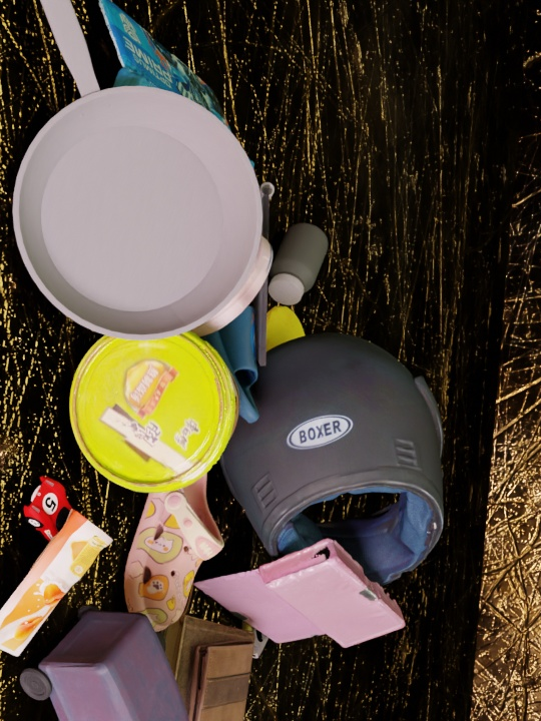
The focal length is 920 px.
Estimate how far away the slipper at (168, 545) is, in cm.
92.4
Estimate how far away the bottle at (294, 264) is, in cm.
117.9
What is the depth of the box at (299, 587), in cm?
106.9
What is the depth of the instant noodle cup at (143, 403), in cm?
81.1
